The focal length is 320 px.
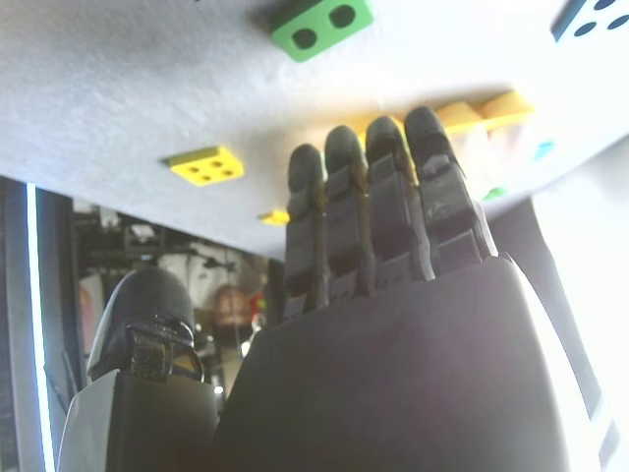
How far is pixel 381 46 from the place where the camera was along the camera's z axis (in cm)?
16.7

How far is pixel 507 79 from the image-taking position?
0.720 feet

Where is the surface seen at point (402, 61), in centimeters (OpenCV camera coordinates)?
(3.7, -10.6, 18.1)

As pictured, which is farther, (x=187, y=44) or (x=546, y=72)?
(x=546, y=72)

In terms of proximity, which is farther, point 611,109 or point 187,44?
point 611,109

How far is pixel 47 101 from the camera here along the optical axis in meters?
0.149

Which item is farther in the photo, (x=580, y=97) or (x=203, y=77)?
(x=580, y=97)

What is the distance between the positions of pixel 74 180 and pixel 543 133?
0.405 m

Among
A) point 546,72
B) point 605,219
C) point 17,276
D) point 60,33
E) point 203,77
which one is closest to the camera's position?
point 60,33

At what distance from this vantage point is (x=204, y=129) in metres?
0.201

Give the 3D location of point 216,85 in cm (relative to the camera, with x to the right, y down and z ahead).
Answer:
(-6.2, -8.6, 16.7)

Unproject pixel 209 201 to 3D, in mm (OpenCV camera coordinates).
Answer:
(-120, -48, 308)

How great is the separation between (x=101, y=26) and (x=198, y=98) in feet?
0.180

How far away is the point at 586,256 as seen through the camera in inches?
19.33

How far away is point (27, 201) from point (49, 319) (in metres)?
0.119

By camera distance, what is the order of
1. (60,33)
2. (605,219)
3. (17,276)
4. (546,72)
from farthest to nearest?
1. (605,219)
2. (17,276)
3. (546,72)
4. (60,33)

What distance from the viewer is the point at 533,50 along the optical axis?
196 mm

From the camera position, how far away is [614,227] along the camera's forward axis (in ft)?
1.444

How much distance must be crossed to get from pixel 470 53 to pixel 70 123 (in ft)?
0.730

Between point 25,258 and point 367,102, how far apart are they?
349mm

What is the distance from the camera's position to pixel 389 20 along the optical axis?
0.496ft

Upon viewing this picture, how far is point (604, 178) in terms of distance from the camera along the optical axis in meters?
0.432

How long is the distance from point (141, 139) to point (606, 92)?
0.359 metres
